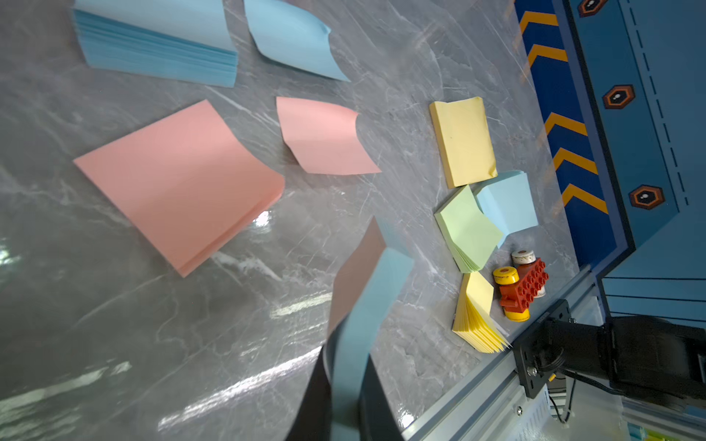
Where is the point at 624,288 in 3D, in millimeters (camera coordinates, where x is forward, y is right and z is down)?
(531, 602, 146)

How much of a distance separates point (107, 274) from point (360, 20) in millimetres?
303

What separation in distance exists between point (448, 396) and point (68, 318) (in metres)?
0.305

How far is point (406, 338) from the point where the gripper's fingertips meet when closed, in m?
0.162

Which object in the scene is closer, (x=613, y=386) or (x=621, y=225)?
(x=613, y=386)

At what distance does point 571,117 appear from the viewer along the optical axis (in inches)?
22.43

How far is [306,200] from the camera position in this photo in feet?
0.654

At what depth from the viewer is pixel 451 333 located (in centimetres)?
27.1

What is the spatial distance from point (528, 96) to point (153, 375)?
2.301 feet

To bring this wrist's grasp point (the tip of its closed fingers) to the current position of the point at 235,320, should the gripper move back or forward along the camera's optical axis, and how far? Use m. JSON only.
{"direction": "forward", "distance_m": 0.064}

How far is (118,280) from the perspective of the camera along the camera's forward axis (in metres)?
0.131

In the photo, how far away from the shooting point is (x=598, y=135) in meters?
0.536

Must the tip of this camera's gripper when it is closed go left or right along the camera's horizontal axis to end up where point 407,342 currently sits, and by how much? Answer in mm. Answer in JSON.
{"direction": "right", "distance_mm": 59}

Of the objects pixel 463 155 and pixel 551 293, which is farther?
pixel 551 293

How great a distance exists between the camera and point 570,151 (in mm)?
578

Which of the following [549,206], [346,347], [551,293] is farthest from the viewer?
[549,206]

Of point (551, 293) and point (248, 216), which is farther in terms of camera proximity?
point (551, 293)

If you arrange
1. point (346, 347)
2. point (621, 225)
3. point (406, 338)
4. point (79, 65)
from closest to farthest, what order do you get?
1. point (346, 347)
2. point (79, 65)
3. point (406, 338)
4. point (621, 225)

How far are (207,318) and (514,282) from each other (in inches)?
13.50

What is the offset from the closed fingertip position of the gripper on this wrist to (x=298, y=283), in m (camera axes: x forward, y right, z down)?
(0.090, -0.035, -0.003)

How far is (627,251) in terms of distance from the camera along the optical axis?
52.0 centimetres

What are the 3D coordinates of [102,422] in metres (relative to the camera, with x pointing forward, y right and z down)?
(0.120, -0.118, 0.095)

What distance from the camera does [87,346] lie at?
122 mm

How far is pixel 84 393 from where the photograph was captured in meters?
0.119

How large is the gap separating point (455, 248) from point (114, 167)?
300 millimetres

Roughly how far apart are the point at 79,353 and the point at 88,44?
147mm

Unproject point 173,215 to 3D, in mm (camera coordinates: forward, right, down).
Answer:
(137, -95, -1)
